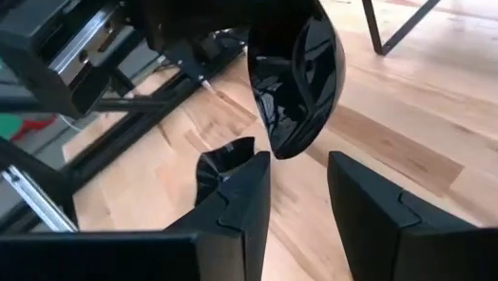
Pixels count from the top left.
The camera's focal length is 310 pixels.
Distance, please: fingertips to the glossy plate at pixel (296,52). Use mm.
77 mm
